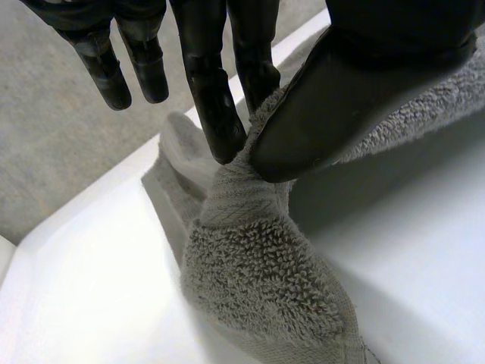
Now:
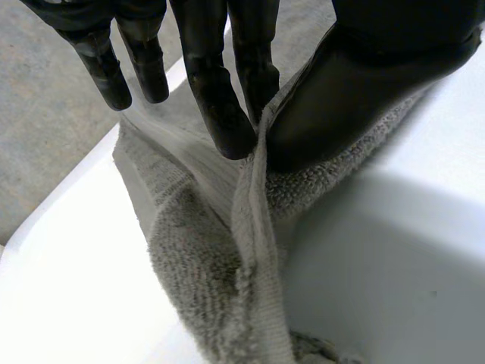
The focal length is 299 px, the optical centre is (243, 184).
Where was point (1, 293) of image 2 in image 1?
[13, 294]
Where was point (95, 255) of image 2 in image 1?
[116, 274]
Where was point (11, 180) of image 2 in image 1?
[36, 184]
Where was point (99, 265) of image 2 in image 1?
[120, 286]
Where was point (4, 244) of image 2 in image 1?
[16, 243]
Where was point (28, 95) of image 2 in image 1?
[68, 109]
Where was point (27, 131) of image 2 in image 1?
[60, 141]
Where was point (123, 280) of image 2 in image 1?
[144, 305]
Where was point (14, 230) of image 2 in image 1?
[29, 231]
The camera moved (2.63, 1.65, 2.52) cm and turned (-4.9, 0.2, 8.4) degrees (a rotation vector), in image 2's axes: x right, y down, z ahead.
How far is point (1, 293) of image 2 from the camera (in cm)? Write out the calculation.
Match in image 1: (13, 294)
Lens distortion: small
Corrected for the turn = (13, 294) rotated by (4.9, -0.2, -8.4) degrees = (35, 297)
Shift in x = 35 - 1 = 34 px
Pixels from centre = 35 - 243 = -208 px
Depth = (focal length · move right - pixels from centre · move ahead) / shift = (299 · 2.63 - (-208) · 2.52) / 34 = (786.37 - (-524.16)) / 34 = 1310.53 / 34 = 38.5 cm
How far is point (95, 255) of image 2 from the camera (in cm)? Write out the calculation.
Match in image 1: (116, 274)
Lens distortion: small
Corrected for the turn = (116, 274) rotated by (4.9, -0.2, -8.4) degrees = (130, 264)
Shift in x = 130 - 95 = 35 px
Pixels from centre = 130 - 243 = -113 px
Depth = (focal length · move right - pixels from centre · move ahead) / shift = (299 · 2.63 - (-113) · 2.52) / 35 = (786.37 - (-284.76)) / 35 = 1071.13 / 35 = 30.6 cm
